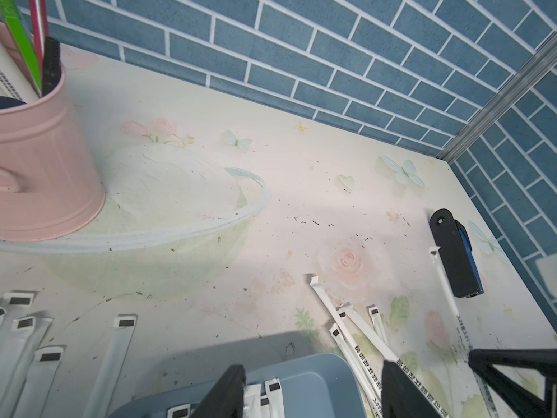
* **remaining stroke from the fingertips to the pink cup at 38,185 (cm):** 10.4
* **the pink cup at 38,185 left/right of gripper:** left
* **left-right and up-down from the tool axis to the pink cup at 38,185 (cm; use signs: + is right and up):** (-19.4, 3.7)
